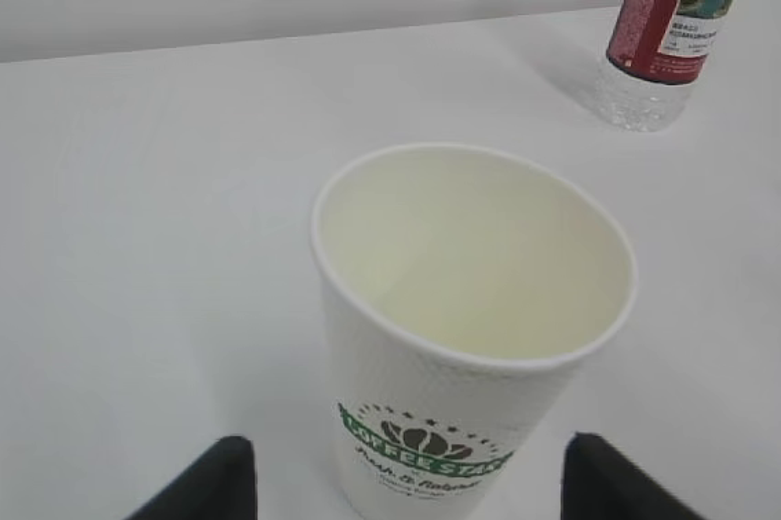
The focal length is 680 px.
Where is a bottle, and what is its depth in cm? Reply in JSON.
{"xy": [664, 37], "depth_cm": 39.9}
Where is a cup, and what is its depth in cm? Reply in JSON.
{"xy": [477, 274], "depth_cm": 22.1}
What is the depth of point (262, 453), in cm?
25.0
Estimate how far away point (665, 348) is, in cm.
31.4
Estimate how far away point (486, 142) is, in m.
0.413
